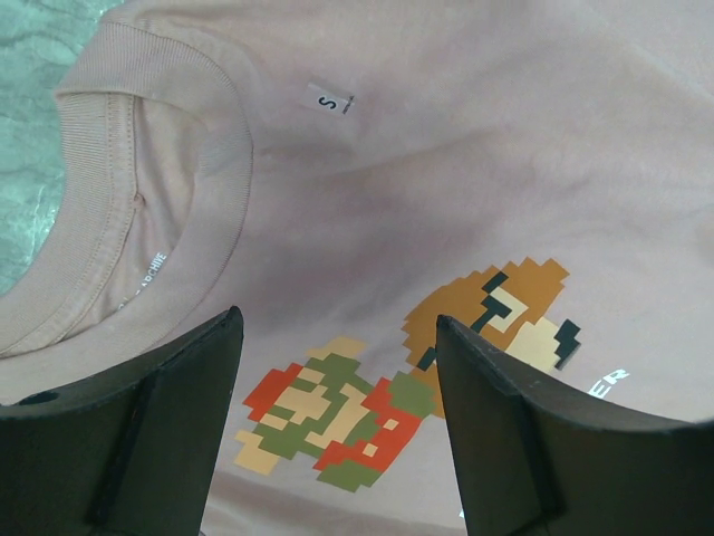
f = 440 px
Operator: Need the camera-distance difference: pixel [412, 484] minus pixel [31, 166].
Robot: Pixel [412, 484] is farther by 99 millimetres.
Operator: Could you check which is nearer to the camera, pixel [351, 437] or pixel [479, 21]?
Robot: Closer: pixel [479, 21]
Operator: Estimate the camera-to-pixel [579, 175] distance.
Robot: The camera is 221 millimetres from pixel [579, 175].
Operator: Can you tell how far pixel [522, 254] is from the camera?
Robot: Pixel [522, 254] sits about 228 millimetres away.
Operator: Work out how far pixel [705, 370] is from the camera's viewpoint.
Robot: 290 millimetres.
